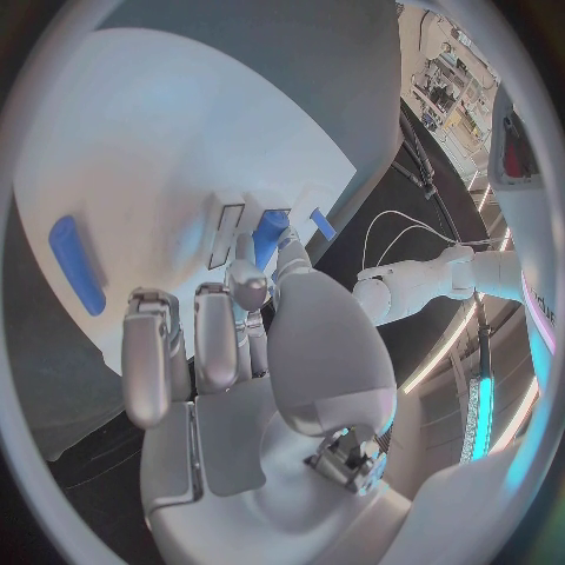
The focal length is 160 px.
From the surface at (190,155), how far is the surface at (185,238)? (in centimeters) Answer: The distance is about 4.8 centimeters.
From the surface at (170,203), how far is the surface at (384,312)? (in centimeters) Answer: The distance is about 36.8 centimeters.
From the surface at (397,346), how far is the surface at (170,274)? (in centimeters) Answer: The distance is about 121.1 centimeters.
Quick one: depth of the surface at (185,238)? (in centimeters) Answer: Maybe 10.0 centimeters.
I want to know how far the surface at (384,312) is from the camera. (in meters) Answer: Somewhere near 0.288 meters.
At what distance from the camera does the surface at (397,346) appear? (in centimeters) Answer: 85.0 centimeters.
